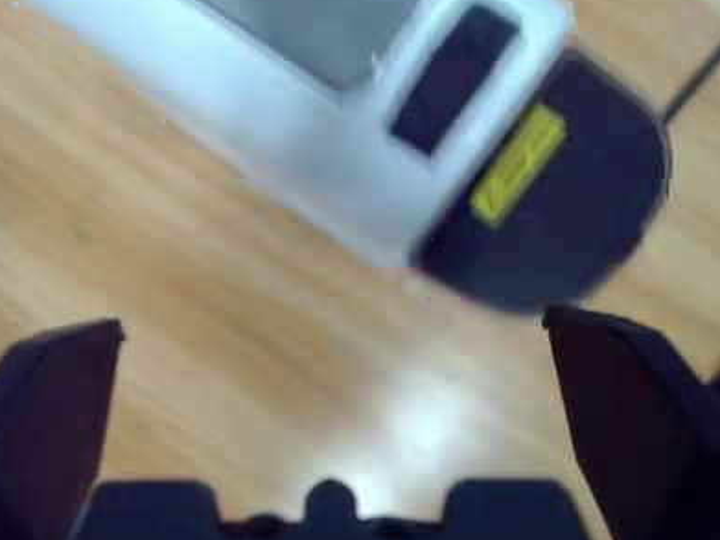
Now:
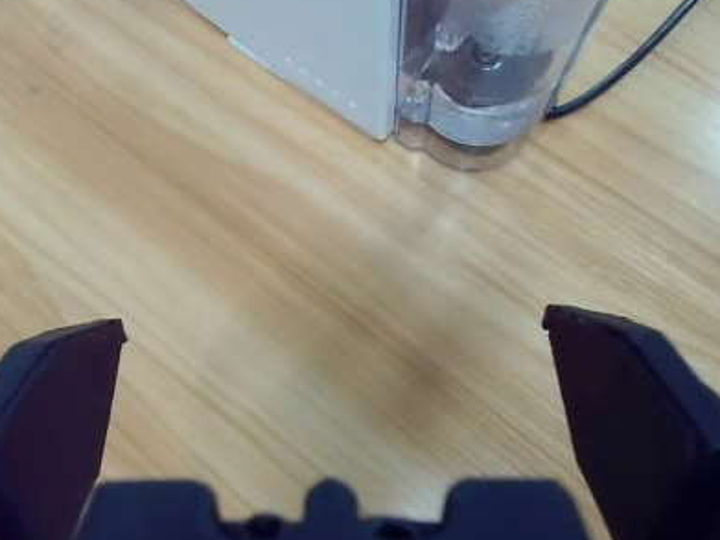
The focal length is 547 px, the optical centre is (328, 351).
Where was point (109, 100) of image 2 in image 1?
[148, 243]
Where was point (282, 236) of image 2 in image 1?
[313, 362]
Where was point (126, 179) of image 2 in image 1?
[178, 318]
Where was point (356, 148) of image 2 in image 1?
[365, 282]
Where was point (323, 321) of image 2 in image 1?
[351, 429]
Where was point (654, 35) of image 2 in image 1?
hidden
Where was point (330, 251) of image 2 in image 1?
[352, 373]
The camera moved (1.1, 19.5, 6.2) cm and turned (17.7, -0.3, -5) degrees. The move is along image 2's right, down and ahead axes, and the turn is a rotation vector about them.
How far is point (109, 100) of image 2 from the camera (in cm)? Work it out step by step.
Match in image 1: (148, 243)
Lens distortion: small
Corrected for the turn = (148, 243) rotated by (-17.7, 0.3, 5) degrees = (157, 399)
Shift in y = 399 - 100 = 299 px
Pixels from centre = 399 - 351 = 48 px
Depth = (focal length * move down - pixels from centre * move ahead) / shift = (547 * 19.5 - 48 * 6.2) / 299 = (10666.5 - 297.6) / 299 = 10368.9 / 299 = 34.7 cm
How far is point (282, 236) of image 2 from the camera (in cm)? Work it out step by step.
Match in image 1: (313, 362)
Lens distortion: small
Corrected for the turn = (313, 362) rotated by (-17.7, 0.3, 5) degrees = (306, 536)
Shift in y = 536 - 236 = 300 px
Pixels from centre = 536 - 351 = 185 px
Depth = (focal length * move down - pixels from centre * move ahead) / shift = (547 * 19.5 - 185 * 6.2) / 300 = (10666.5 - 1147) / 300 = 9519.5 / 300 = 31.7 cm
